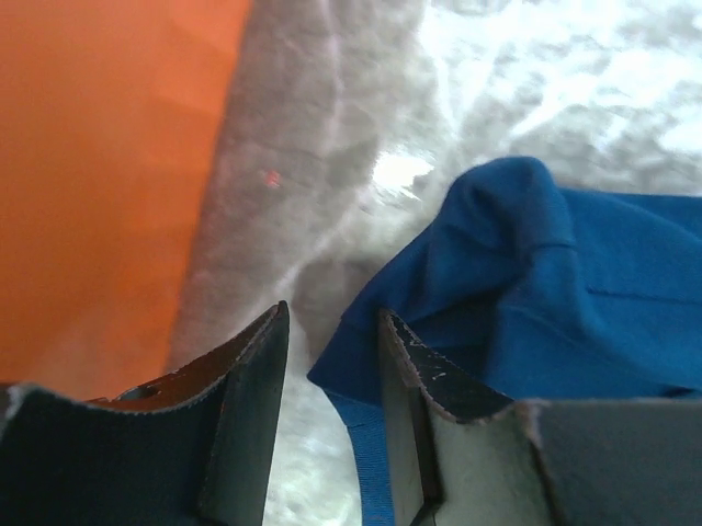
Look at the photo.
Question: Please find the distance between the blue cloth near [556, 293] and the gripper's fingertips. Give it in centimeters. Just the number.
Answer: 7.2

